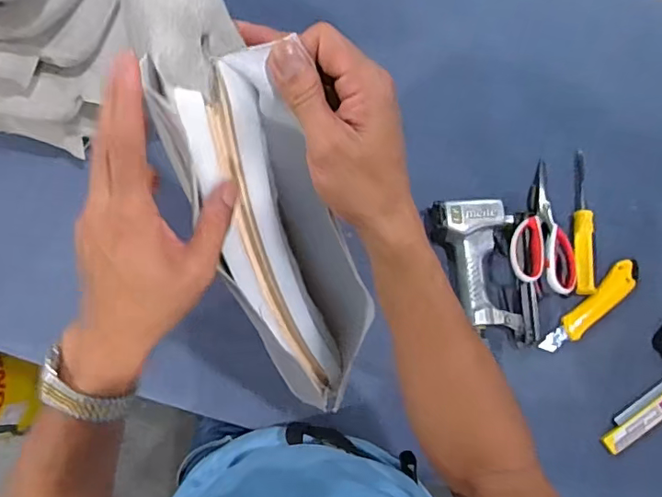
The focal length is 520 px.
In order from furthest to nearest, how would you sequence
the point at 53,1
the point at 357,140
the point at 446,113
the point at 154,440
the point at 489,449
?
1. the point at 154,440
2. the point at 446,113
3. the point at 53,1
4. the point at 489,449
5. the point at 357,140

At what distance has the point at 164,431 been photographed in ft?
4.634

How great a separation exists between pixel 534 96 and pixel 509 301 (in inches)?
11.70

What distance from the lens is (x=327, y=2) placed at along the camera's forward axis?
2.811 feet

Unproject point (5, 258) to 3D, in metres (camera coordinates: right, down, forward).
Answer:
(-0.447, 0.016, 0.721)

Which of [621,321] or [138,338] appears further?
[621,321]

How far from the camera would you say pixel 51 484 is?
310 millimetres

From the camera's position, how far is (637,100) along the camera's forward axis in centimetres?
70.7

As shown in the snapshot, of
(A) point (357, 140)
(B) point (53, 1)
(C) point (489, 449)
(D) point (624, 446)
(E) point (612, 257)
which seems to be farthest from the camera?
(E) point (612, 257)

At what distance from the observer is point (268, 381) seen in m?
0.676

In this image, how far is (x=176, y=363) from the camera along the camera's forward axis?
26.46 inches

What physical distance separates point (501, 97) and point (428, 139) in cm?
12.2

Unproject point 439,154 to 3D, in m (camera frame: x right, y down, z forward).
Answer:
(0.169, -0.144, 0.826)

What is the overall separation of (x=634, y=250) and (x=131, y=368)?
0.671 m

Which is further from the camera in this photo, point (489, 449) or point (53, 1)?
point (53, 1)

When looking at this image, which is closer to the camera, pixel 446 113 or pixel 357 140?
pixel 357 140

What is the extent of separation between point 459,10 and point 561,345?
0.501m

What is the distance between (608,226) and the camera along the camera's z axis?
72.9cm

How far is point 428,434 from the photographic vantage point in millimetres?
382

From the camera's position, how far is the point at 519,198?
28.79 inches

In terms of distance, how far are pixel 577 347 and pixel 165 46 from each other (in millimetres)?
608

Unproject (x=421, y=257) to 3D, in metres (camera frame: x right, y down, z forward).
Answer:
(0.057, 0.006, 0.326)

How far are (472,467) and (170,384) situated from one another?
435 millimetres
